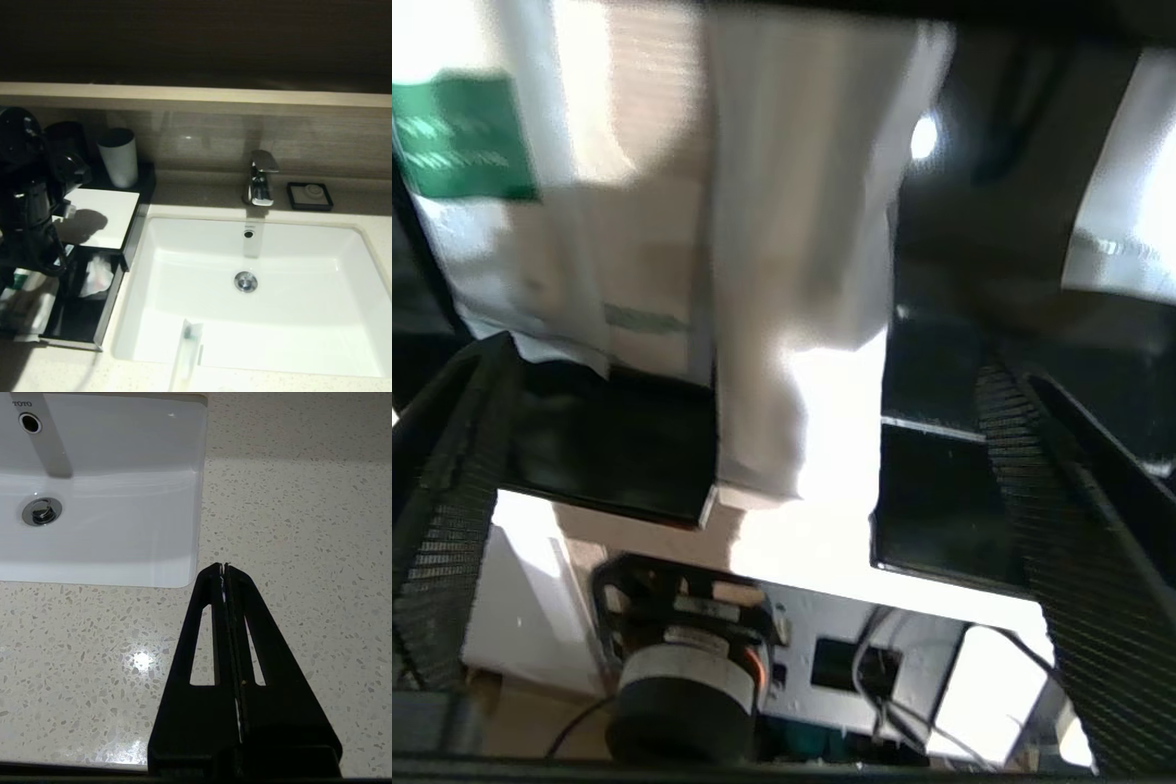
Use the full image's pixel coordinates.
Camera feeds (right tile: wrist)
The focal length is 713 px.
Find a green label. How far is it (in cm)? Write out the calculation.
Position in the image: (456, 137)
Edges: (399, 145), (522, 132)
Size in the image = √((522 − 399)² + (145 − 132)²) = 124 px
Physical size ≈ 2.5 cm
Distance from the camera = focal length × physical size / size in the image = 713 × 2.5 / 124 = 14.4 cm
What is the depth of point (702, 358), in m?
0.186
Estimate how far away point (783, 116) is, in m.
0.114
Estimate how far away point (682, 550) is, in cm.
31.2
